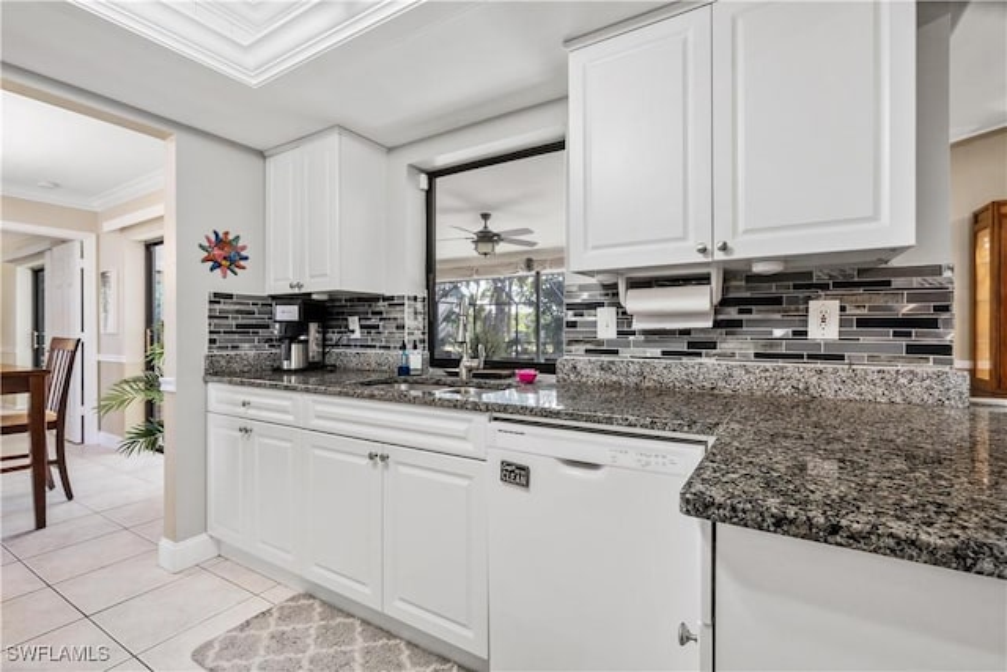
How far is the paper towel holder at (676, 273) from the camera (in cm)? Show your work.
Edge pixels: (618, 284), (722, 284)
Real size ≈ 36.3 cm
Size in pixels = 722 - 618 = 104 px
Focal length ≈ 500 px
Distance from the camera = focal length * real size / size in pixels = 500 * 36.3 / 104 = 174.5 cm
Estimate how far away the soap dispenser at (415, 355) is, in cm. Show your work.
Edge pixels: (416, 339), (416, 375)
Real size ≈ 19.3 cm
Size in pixels = 375 - 339 = 36 px
Distance from the camera = focal length * real size / size in pixels = 500 * 19.3 / 36 = 268.1 cm
